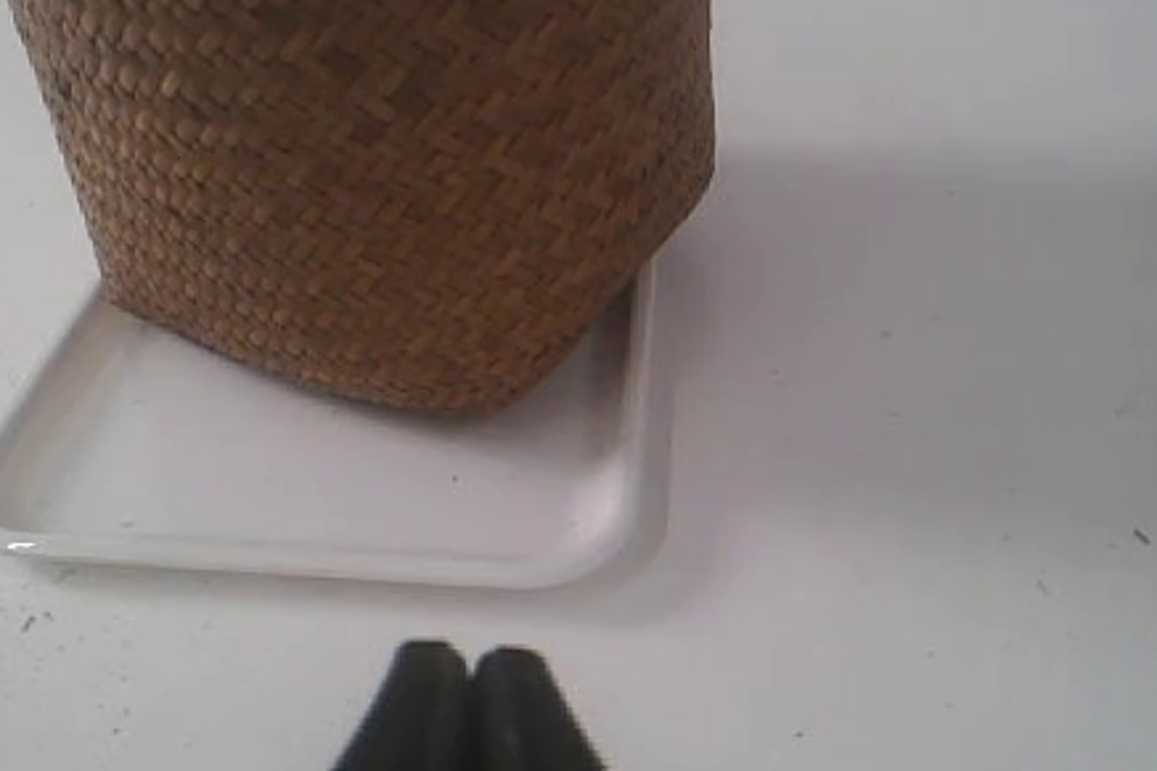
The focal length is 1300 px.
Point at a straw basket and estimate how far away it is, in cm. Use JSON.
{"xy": [371, 67], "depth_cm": 31.5}
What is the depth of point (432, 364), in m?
0.370
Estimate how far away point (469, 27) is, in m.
0.313
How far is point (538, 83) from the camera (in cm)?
33.0
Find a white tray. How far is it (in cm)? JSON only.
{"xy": [146, 451], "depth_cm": 39.9}
